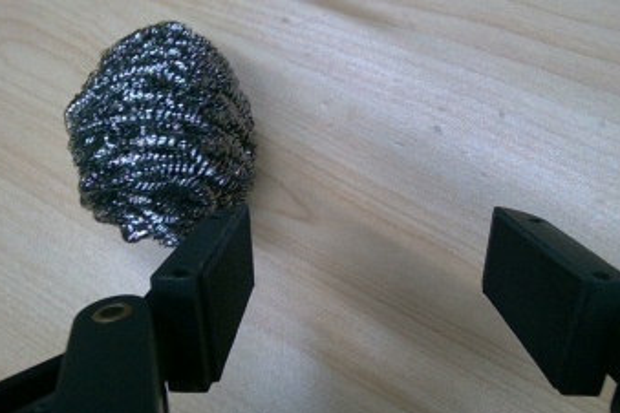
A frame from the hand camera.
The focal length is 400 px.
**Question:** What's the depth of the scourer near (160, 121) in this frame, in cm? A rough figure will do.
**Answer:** I'd say 10 centimeters.

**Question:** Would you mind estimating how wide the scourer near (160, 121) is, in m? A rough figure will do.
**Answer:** I'd estimate 0.05 meters.

